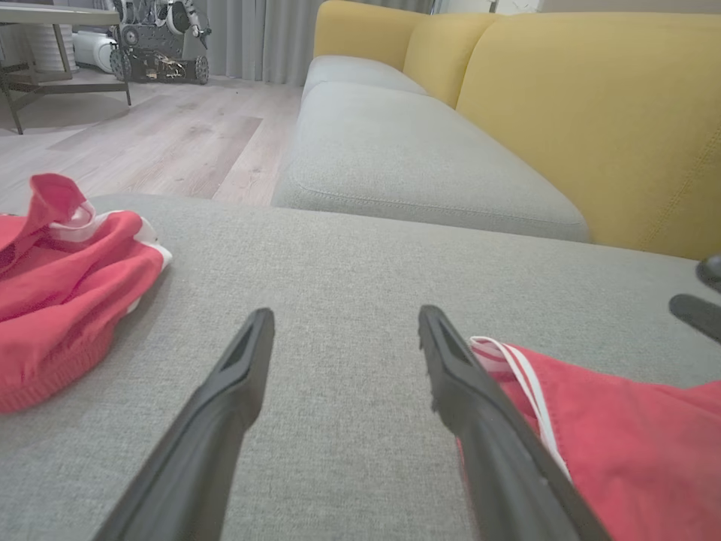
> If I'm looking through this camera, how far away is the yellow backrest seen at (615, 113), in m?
0.691
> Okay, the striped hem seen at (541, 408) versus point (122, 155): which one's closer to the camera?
striped hem seen at (541, 408)
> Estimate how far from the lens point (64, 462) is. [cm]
15.7
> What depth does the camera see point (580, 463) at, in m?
0.166
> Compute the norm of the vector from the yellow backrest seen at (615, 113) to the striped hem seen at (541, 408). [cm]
72.7
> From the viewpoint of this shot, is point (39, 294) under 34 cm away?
yes
